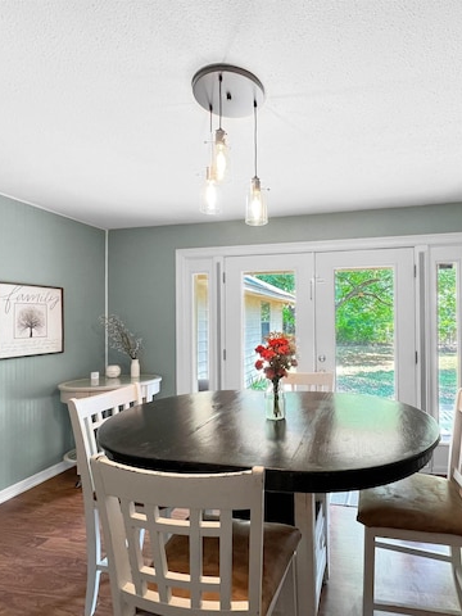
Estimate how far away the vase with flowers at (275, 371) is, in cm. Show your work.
Edge pixels: (275, 332), (275, 420)
Real span ~ 37.2 cm
Apparent span = 420 - 332 = 88 px
Focal length ~ 390 px
Depth = focal length * real span / apparent span = 390 * 37.2 / 88 = 164.9 cm
